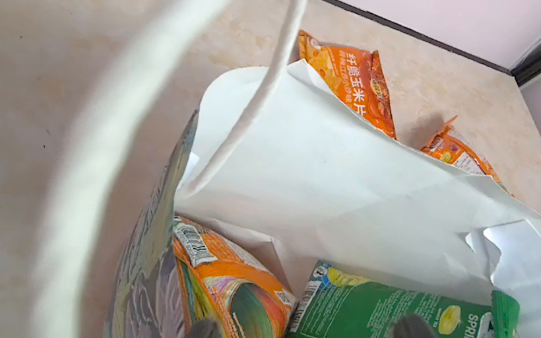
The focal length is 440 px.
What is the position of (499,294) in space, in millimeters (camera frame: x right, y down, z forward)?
(121, 60, 236)

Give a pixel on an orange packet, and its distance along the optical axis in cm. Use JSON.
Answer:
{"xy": [231, 302], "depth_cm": 28.0}

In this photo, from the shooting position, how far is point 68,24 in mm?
428

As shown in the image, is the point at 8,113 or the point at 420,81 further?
the point at 420,81

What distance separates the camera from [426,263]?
268 millimetres

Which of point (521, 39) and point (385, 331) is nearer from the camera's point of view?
point (385, 331)

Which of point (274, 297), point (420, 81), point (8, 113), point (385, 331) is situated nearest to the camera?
point (385, 331)

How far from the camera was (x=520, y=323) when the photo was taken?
0.236 meters

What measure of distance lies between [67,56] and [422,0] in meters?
0.597

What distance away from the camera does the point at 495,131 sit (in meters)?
0.756

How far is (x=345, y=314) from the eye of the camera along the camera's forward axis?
0.286m

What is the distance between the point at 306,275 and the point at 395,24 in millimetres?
573

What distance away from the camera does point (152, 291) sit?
18.4cm

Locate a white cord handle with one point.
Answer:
(88,199)

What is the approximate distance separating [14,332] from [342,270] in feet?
0.729

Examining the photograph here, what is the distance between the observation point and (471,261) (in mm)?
248

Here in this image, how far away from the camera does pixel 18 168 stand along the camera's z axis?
0.363 m

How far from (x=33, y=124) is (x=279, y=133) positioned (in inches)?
10.03

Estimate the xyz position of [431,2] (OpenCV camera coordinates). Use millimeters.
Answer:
(296, -285, 755)
